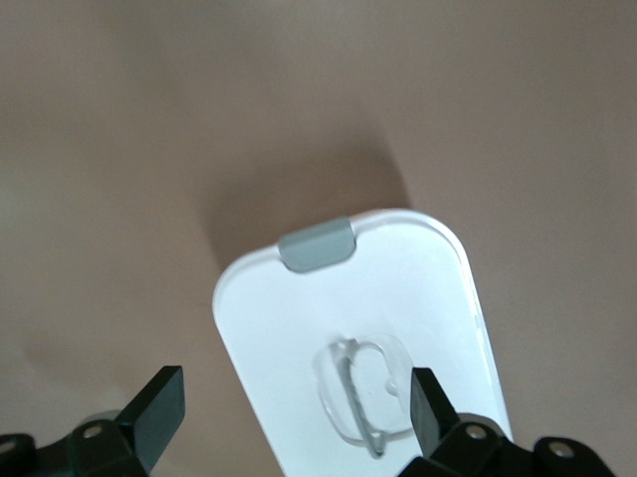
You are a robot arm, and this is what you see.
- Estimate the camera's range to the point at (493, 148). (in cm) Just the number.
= 44.6
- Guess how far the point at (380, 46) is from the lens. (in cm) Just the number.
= 42.3
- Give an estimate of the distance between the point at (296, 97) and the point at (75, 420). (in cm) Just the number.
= 58.7
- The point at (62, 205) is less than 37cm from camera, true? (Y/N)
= N
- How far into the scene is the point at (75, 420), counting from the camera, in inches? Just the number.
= 23.4
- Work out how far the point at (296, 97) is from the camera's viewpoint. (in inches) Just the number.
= 17.5
